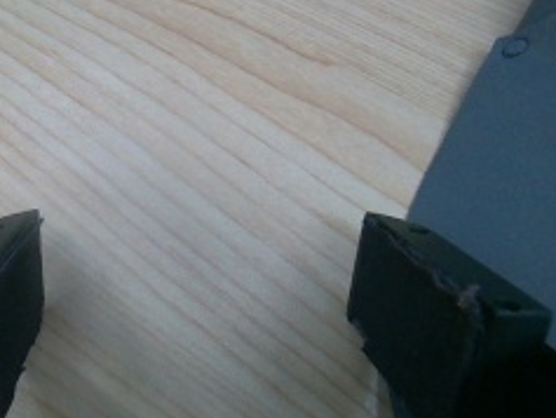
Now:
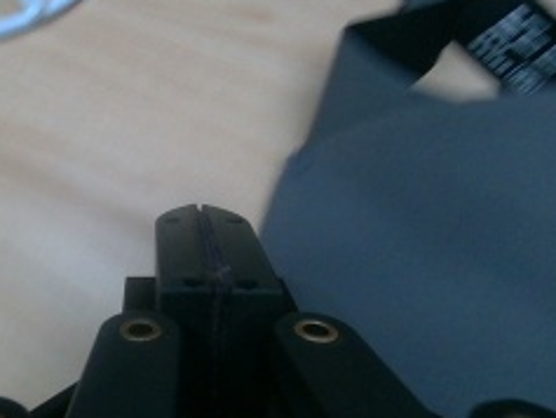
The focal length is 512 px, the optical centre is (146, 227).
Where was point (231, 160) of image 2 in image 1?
[420, 46]
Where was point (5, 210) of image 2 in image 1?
[164, 67]
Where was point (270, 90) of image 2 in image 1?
out of view
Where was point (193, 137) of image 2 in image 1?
[376, 20]
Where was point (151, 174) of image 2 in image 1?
[326, 51]
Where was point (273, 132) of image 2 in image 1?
[472, 23]
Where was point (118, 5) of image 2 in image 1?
out of view
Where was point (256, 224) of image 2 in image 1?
[450, 112]
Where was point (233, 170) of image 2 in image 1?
[423, 55]
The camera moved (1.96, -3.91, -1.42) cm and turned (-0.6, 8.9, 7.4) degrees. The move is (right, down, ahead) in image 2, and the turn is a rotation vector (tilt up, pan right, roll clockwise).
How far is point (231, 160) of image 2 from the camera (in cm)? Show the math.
Same point in image 1: (420, 46)
Lens distortion: small
With the camera's turn undone = (420, 46) rotated by (0.6, -8.9, -7.4) degrees = (302, 25)
Shift in y = 25 - 160 = -135 px
Pixels from centre = 25 - 227 = -202 px
Depth = (focal length × move down - pixels from centre × move ahead) / shift = (512 × (-3.91) - (-202) × (-1.42)) / (-135) = (-2001.92 - 286.84) / (-135) = -2288.76 / (-135) = 17.0 cm
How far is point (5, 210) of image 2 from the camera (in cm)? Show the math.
Same point in image 1: (164, 67)
Lens distortion: small
With the camera's turn undone = (164, 67) rotated by (0.6, -8.9, -7.4) degrees = (63, 64)
Shift in y = 64 - 210 = -146 px
Pixels from centre = 64 - 227 = -163 px
Depth = (focal length × move down - pixels from centre × move ahead) / shift = (512 × (-3.91) - (-163) × (-1.42)) / (-146) = (-2001.92 - 231.46) / (-146) = -2233.38 / (-146) = 15.3 cm
